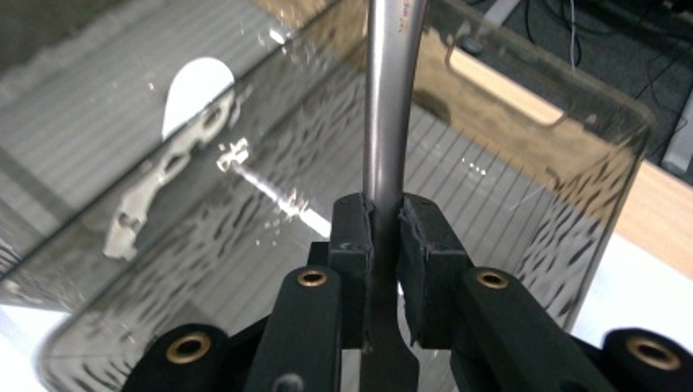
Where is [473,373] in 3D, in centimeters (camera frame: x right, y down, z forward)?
(2.3, 3.2, 6.4)

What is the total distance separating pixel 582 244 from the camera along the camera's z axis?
17.7 cm

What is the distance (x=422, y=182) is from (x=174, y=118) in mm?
175

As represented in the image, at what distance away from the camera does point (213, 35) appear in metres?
0.277

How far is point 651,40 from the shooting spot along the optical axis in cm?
125.8

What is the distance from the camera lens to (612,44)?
1237mm

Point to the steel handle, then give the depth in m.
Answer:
(384, 123), 0.086 m

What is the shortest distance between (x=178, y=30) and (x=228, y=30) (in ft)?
0.122

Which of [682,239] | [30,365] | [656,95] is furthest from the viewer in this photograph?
[656,95]

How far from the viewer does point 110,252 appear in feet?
0.546

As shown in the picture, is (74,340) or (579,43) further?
(579,43)

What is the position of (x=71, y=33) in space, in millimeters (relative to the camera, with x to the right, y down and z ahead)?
(-193, -114, 247)

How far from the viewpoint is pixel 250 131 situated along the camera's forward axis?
0.693 feet

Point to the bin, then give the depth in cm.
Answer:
(572,98), 21.4 cm

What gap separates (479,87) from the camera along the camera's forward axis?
251 millimetres

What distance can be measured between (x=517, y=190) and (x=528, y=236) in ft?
0.111

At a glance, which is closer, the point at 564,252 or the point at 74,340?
the point at 74,340

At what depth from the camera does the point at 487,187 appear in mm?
250

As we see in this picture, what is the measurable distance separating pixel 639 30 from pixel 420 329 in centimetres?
171.0
